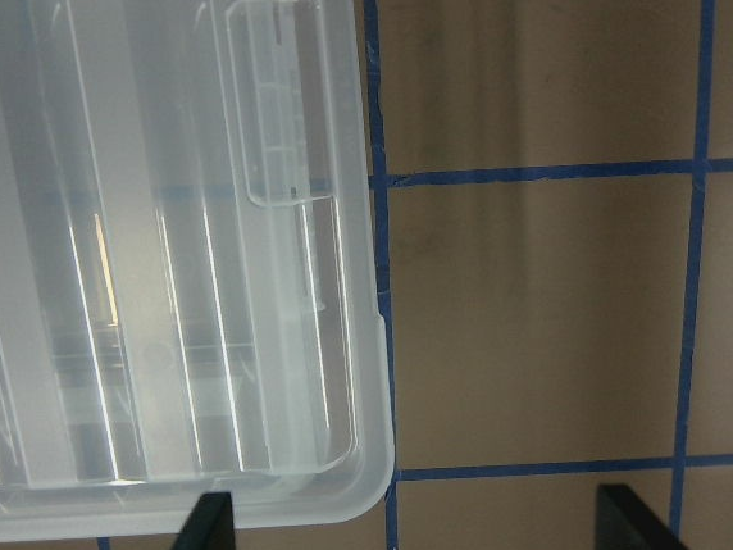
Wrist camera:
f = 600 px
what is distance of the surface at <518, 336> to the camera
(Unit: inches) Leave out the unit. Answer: 18.3
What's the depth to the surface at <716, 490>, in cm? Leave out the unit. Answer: 49.3
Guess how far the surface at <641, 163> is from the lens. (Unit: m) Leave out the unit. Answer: 0.439
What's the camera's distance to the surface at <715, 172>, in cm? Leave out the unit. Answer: 44.1
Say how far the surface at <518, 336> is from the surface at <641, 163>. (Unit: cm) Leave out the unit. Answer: 15.7
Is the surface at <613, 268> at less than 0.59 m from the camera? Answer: yes
